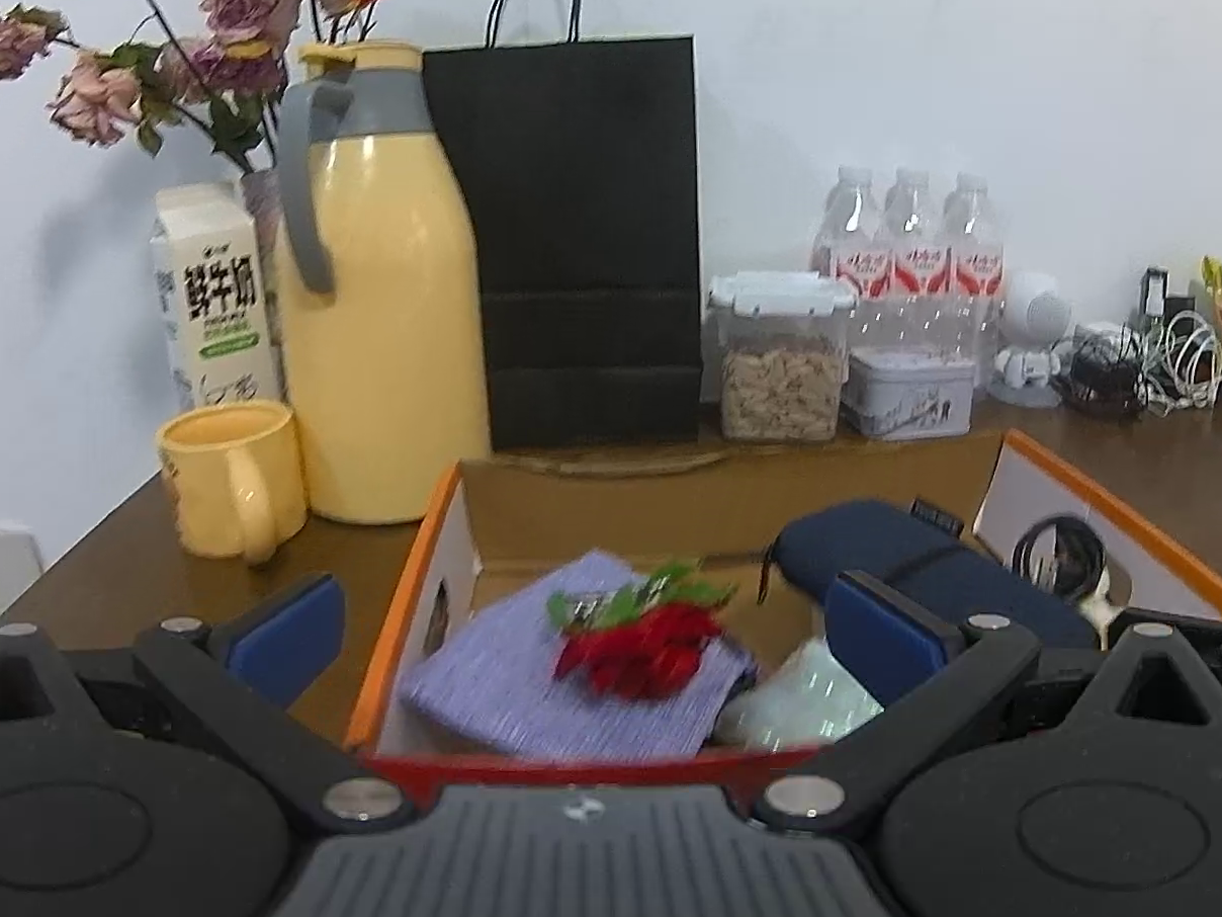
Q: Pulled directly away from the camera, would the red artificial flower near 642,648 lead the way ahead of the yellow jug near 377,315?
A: No
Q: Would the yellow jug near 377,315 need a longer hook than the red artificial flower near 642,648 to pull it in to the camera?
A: Yes
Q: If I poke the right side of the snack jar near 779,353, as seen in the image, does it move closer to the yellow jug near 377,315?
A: Yes
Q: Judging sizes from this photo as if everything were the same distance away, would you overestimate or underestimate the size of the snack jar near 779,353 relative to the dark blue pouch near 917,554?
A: Underestimate
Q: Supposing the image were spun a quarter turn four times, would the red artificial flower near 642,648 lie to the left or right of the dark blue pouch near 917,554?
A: Left
